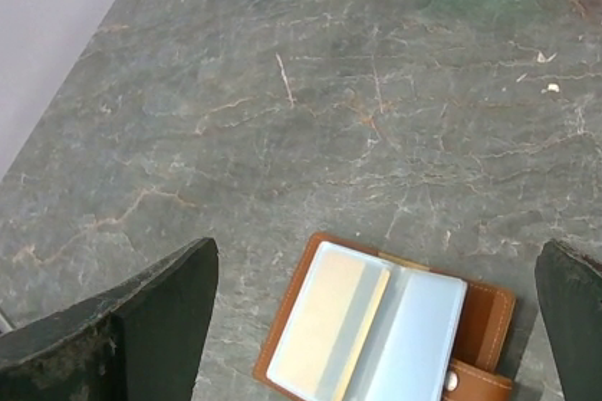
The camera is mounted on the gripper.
Quick one: in the image, is the tan-gold credit card located at 338,299 down or up from the card holder located at 476,400?
=> up
Relative to the gripper, is the tan-gold credit card located at 338,299 on the left side?
=> yep
The tan-gold credit card located at 338,299 is fixed in place; which horizontal direction should the card holder located at 476,400 be shifted to reach it?
=> left
